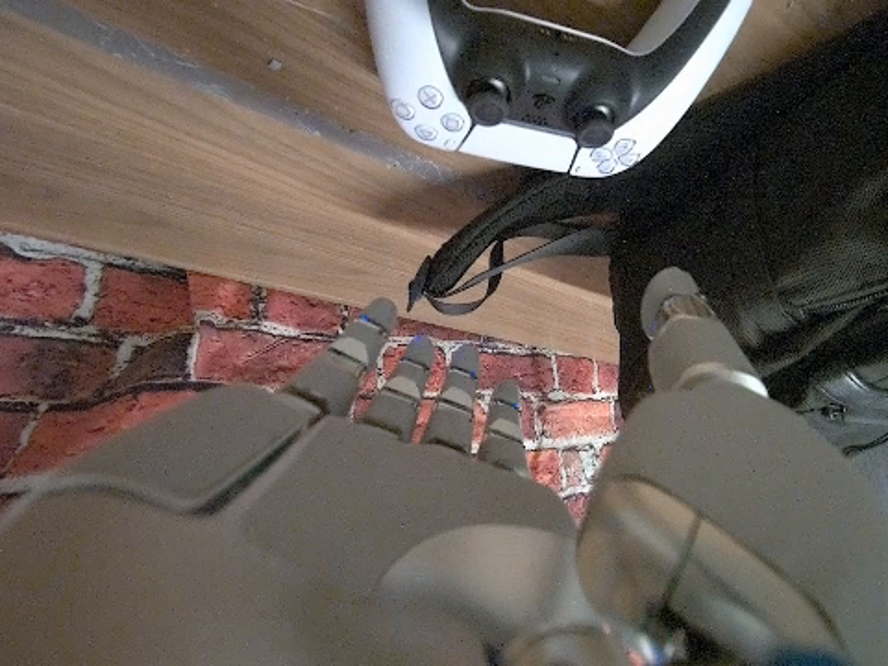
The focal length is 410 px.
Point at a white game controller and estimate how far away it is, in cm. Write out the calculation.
Pixel: (517, 91)
Endpoints: (385, 88), (700, 88)
Apparent size = 700 - 385 = 315 px
True size ≈ 14.1 cm
Depth = focal length × true size / apparent size = 410 × 14.1 / 315 = 18.4 cm
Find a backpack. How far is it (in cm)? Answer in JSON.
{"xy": [857, 193], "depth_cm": 19.2}
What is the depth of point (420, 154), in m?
0.276
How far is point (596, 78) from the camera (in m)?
0.177
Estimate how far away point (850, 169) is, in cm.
19.4
